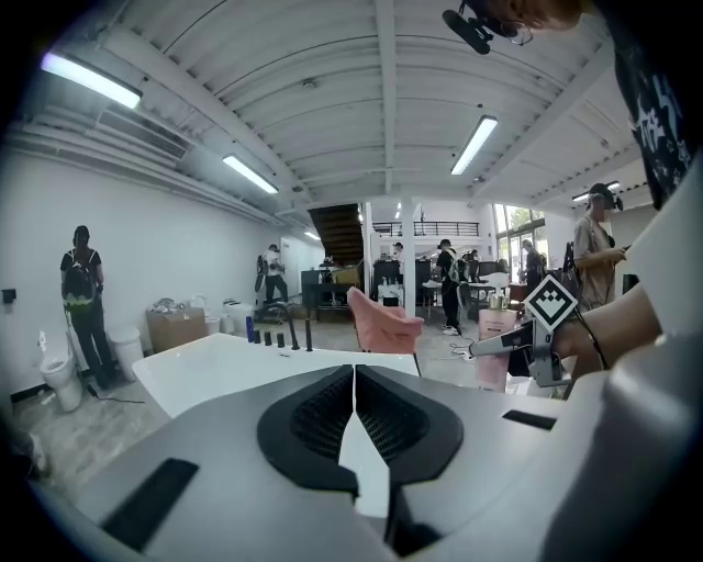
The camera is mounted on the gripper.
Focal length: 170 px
> depth from camera for the point at column 376, row 261
roughly 359 centimeters
> depth from camera for the point at column 445, row 198
roughly 307 centimeters
> depth from camera for the point at column 222, row 170
roughly 210 centimeters
